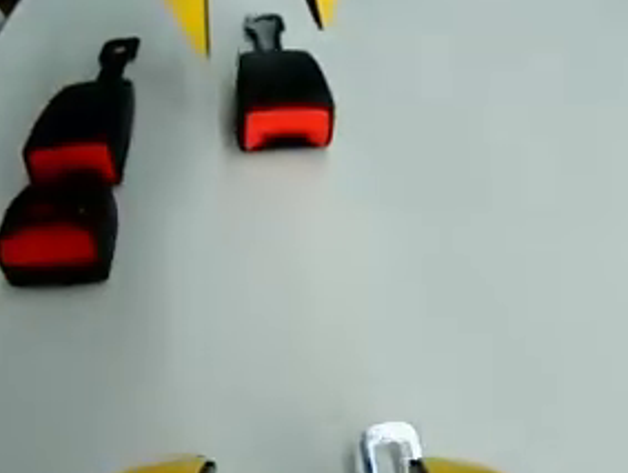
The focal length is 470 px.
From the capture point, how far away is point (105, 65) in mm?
285

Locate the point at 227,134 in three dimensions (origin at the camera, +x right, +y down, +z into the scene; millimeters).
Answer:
(-48, -57, 256)

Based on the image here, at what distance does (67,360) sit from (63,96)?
146 mm

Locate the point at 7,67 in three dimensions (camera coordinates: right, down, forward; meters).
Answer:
(-0.234, -0.134, 0.292)

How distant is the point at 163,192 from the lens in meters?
0.226

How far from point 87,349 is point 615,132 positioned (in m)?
0.380

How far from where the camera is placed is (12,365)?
6.42 inches

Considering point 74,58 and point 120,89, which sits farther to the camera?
point 74,58

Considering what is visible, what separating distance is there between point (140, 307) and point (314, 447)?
0.091 meters

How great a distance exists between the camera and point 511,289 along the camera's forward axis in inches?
8.30

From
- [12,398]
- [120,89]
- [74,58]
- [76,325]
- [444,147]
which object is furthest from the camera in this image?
[74,58]

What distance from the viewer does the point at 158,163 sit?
0.238 metres

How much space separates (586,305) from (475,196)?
8.4cm

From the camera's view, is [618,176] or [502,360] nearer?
[502,360]

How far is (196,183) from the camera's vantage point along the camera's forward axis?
232 mm

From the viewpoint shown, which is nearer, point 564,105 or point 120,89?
point 120,89

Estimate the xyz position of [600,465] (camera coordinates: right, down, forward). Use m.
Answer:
(0.127, 0.097, 0.160)

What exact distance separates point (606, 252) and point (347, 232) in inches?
6.04

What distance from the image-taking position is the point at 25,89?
27.5cm

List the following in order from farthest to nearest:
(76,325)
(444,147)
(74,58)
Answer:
(74,58) > (444,147) > (76,325)

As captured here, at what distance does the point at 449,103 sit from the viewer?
296 millimetres

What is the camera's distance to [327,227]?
0.222 meters

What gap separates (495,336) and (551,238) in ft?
0.247
